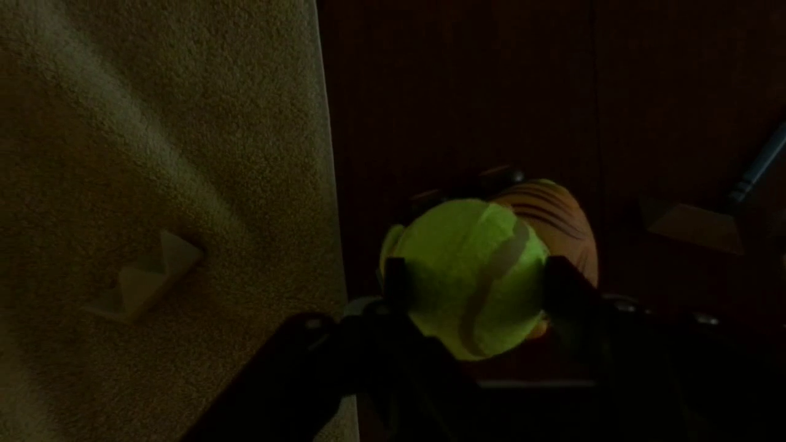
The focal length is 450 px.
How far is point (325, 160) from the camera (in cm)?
26.7
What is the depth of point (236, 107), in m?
0.26
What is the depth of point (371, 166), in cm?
27.3
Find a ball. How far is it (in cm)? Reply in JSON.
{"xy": [466, 277], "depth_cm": 15.6}
